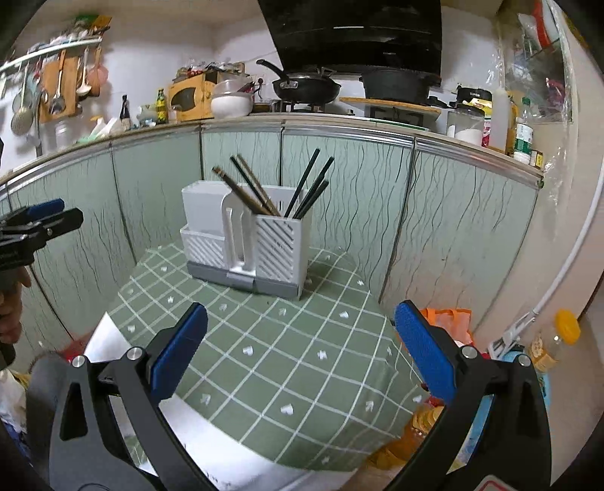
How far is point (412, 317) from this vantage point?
3.73 inches

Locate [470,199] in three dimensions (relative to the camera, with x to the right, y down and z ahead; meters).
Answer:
(0.499, -0.121, 0.536)

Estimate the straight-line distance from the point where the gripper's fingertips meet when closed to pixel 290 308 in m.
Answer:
0.285

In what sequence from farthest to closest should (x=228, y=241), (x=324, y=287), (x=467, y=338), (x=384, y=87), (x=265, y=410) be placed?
(x=384, y=87) > (x=467, y=338) > (x=324, y=287) > (x=228, y=241) > (x=265, y=410)

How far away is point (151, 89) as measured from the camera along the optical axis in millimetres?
1010

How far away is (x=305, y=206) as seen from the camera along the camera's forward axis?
0.315 m

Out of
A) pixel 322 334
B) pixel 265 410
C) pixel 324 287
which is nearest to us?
pixel 265 410

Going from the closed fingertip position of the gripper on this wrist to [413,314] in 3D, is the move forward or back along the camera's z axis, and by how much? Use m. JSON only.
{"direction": "back", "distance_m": 0.034}

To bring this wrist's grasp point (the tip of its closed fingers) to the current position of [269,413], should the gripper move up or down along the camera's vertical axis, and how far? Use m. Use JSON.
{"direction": "down", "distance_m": 0.178}

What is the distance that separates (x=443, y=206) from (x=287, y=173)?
21.41 inches

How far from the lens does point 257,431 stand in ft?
0.679

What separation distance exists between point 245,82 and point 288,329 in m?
1.006

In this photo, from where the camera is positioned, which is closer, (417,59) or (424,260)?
(424,260)

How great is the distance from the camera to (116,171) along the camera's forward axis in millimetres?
635

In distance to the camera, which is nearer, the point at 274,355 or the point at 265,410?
the point at 265,410

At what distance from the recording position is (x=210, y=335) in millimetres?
331

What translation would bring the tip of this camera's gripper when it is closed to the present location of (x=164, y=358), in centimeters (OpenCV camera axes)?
(-5.1, 0.6, -6.2)

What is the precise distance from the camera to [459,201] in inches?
21.86

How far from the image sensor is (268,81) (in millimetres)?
1248

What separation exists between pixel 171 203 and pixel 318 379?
3.132 feet

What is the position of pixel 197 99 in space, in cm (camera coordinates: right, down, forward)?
(-57.7, -80.5, 104.8)

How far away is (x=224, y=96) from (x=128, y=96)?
76.3 centimetres

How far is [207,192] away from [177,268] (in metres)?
0.212

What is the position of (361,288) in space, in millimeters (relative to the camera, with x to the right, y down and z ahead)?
(126, 97, 457)

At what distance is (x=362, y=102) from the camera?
749mm

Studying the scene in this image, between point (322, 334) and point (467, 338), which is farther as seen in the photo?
point (467, 338)

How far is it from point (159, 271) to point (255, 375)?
0.334 m
